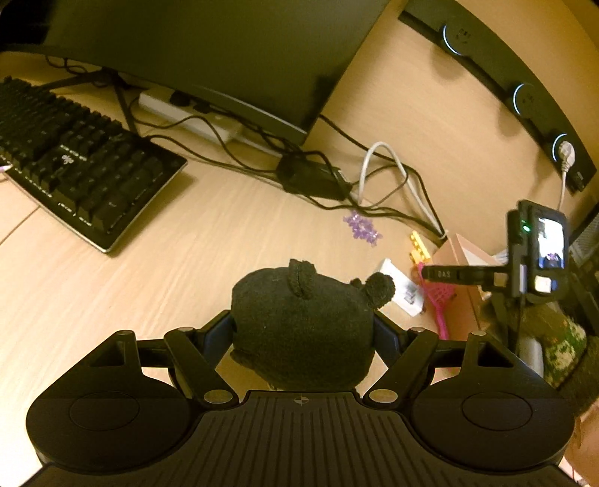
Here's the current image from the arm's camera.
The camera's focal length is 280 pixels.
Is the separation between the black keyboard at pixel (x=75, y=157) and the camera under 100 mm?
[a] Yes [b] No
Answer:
[b]
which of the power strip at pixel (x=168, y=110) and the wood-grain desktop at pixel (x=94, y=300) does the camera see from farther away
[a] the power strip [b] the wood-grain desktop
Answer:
[a]
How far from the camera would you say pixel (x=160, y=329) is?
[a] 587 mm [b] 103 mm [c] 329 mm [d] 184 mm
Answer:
[d]
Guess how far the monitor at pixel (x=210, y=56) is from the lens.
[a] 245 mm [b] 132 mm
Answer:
[a]
